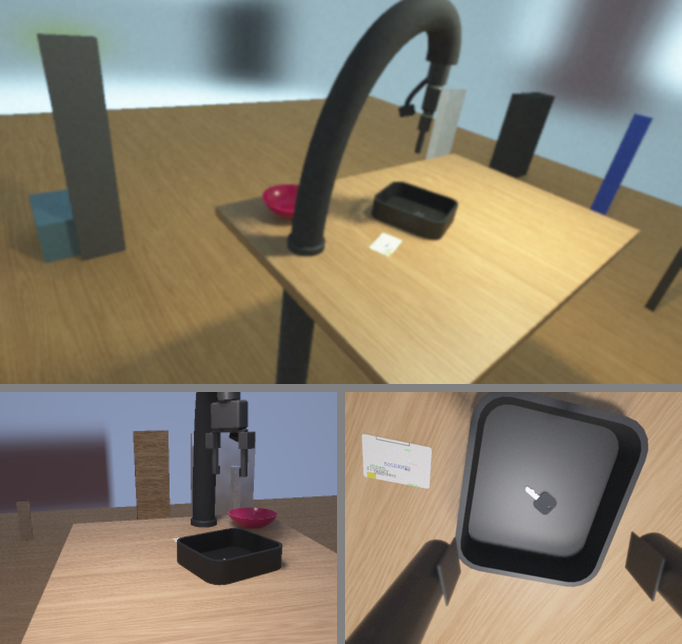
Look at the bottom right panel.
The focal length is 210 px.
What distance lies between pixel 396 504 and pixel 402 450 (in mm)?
75

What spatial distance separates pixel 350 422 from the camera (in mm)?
262

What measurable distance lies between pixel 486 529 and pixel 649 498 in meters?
0.23

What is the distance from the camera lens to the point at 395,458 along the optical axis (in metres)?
0.28

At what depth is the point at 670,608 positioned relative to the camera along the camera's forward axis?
362 mm

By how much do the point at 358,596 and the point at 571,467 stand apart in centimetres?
38.9

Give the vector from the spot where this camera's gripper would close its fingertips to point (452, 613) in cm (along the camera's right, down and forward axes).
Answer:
(-11.6, 14.8, 27.8)

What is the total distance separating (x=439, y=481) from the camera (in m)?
0.29

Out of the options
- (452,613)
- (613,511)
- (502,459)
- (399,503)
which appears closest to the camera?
(613,511)

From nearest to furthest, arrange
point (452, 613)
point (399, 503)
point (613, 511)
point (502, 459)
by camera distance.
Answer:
point (613, 511) → point (502, 459) → point (399, 503) → point (452, 613)

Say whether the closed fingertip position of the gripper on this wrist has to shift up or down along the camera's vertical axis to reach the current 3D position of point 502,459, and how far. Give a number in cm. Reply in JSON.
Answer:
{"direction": "up", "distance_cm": 8.9}

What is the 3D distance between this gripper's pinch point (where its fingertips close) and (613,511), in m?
0.20

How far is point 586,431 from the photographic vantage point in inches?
10.35

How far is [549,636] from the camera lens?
38.4cm

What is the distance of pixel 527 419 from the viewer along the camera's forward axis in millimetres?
258

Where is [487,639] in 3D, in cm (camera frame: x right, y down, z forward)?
(-4.6, 21.9, 38.7)

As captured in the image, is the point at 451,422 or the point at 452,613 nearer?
the point at 451,422

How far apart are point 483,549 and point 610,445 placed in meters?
0.22

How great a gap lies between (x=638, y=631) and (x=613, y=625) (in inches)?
1.98

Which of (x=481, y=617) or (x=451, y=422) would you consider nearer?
(x=451, y=422)

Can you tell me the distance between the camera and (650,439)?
0.27 metres

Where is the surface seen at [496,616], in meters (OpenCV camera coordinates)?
(-0.028, 0.169, 0.368)

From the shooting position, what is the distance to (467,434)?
0.27 meters

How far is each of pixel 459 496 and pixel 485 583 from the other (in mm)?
146

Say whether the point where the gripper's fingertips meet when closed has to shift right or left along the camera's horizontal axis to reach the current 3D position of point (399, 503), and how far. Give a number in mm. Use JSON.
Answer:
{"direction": "left", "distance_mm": 170}

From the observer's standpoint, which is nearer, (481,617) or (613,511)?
(613,511)

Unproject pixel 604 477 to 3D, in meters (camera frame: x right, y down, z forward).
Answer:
(0.119, -0.054, 0.282)
